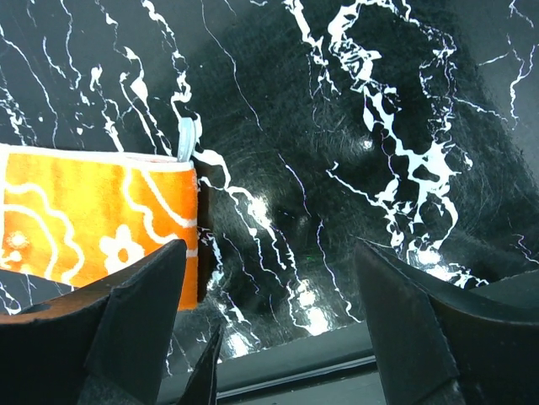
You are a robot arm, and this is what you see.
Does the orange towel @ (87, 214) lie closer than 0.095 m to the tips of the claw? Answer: No.
